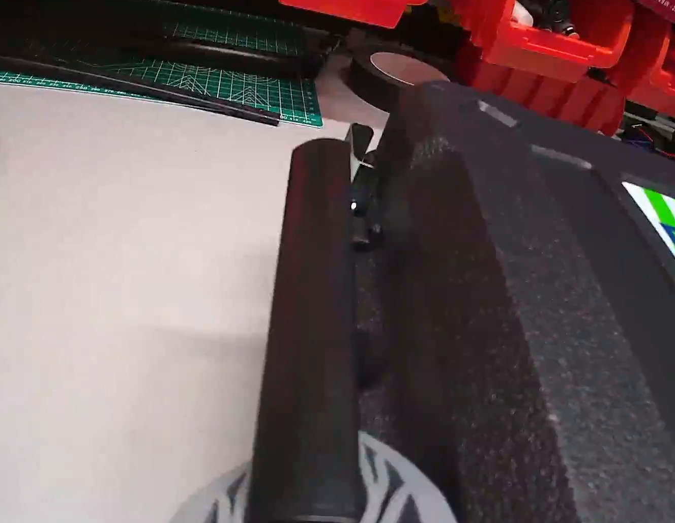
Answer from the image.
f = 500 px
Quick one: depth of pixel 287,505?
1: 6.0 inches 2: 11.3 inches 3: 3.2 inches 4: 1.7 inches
3
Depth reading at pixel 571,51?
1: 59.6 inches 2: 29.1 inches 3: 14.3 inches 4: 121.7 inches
3
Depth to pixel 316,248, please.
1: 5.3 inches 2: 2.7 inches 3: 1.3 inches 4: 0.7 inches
1
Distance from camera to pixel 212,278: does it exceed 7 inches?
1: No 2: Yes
2
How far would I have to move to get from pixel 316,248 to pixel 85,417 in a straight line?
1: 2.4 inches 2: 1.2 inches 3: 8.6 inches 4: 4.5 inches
4
